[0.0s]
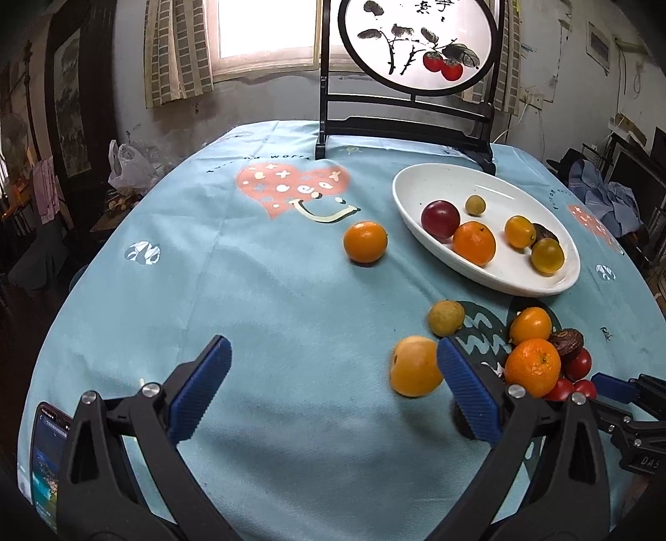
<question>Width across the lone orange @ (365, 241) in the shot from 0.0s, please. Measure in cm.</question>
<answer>3.9</answer>
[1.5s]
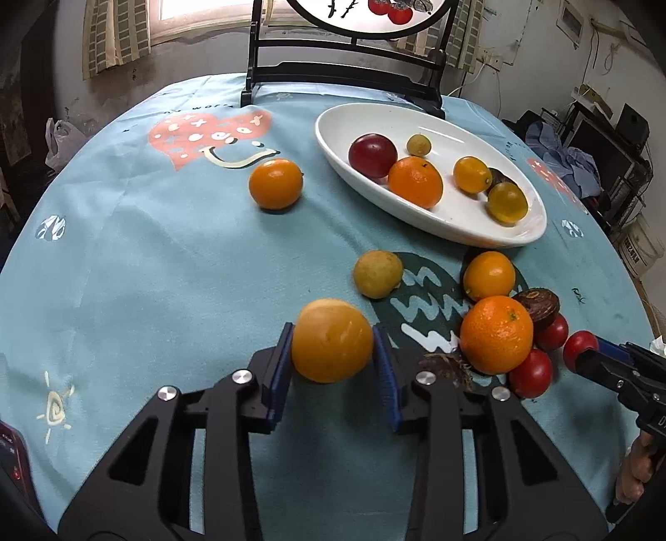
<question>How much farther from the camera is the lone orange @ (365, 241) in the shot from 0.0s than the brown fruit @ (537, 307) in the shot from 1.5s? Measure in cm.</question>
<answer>9.2</answer>
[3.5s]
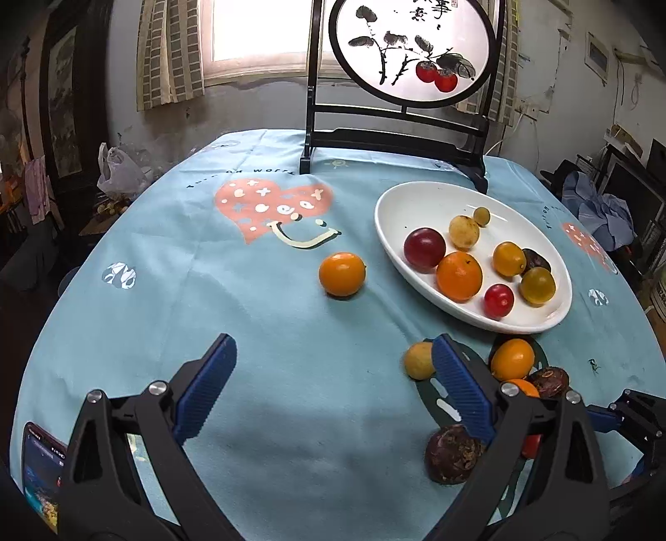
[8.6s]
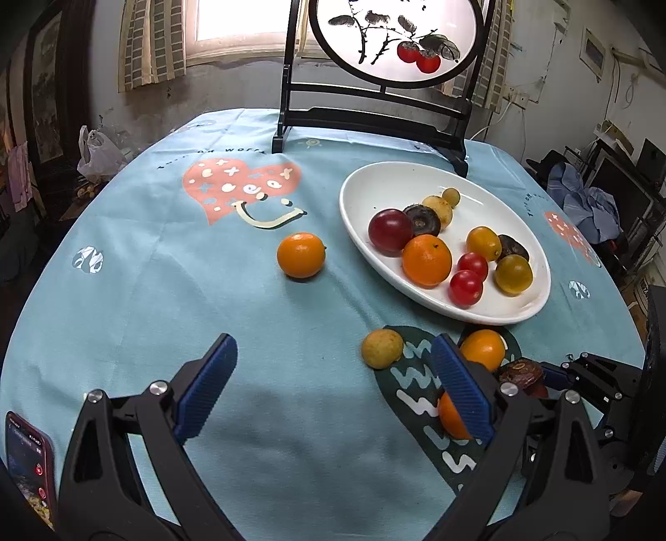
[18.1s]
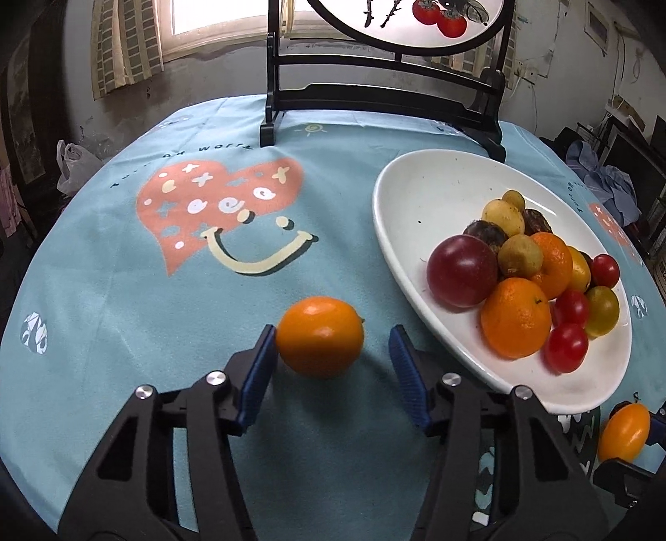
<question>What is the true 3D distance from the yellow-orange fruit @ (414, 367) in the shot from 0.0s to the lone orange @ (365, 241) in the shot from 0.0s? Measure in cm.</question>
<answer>11.5</answer>
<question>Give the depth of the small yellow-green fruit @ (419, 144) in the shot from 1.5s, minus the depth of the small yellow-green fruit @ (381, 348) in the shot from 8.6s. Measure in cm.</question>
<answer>8.7</answer>
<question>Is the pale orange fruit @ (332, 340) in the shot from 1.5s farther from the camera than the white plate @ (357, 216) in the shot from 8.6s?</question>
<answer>nope</answer>
